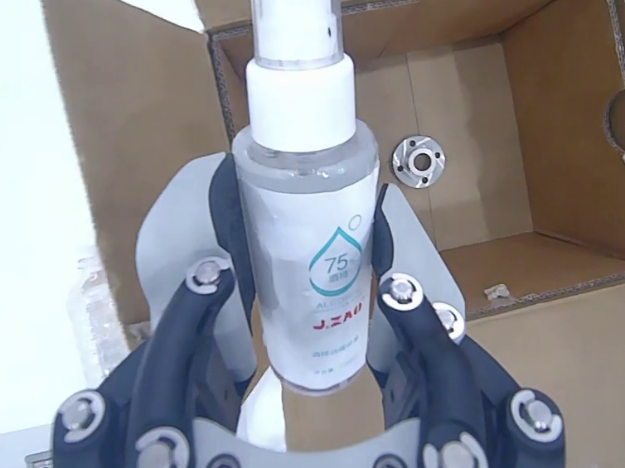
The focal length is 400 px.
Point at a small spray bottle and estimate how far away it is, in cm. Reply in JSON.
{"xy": [306, 162], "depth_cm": 10.2}
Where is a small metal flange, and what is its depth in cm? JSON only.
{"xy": [416, 156], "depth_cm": 41.2}
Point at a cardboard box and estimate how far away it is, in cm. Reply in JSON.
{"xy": [619, 123], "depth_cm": 30.1}
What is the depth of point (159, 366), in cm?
7.4
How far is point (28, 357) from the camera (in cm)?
39.7
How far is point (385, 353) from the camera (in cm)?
9.1
